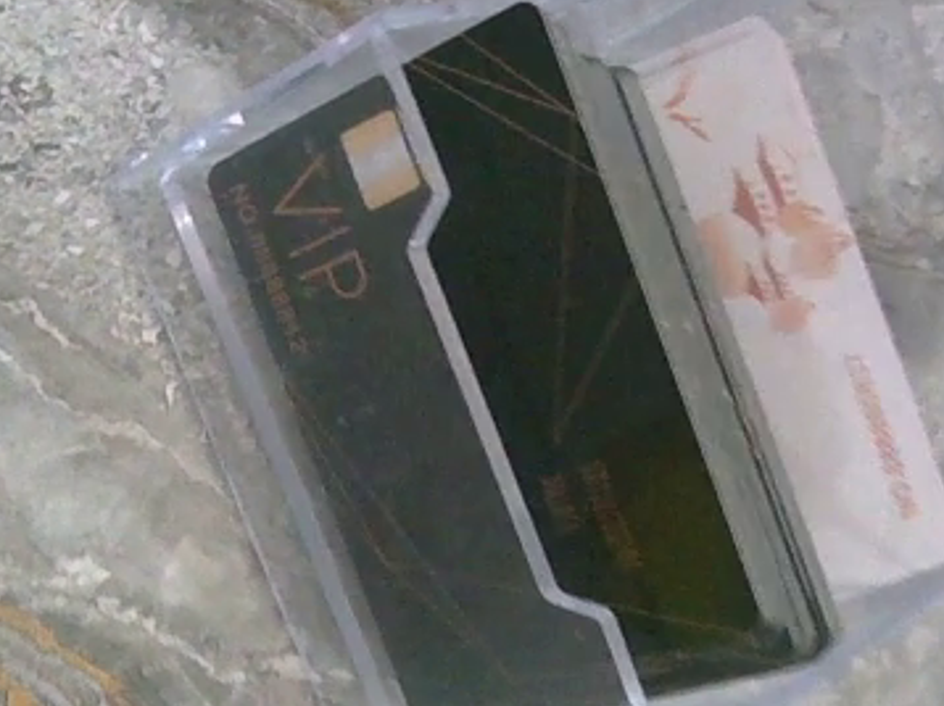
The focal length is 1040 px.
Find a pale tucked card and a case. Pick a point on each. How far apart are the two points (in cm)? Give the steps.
Pale tucked card: at (723, 96), depth ≈ 15.6 cm
Case: at (396, 486), depth ≈ 14.4 cm
Difference across the image ≈ 7.5 cm
Depth difference = 15.6 - 14.4 = 1.2 cm
Straight-line distance = √(difference across the image² + depth difference²) = √(7.5² + 1.2²) = 7.6 cm
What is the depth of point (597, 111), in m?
0.131
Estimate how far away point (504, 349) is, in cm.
13.5
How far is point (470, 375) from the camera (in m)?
0.135
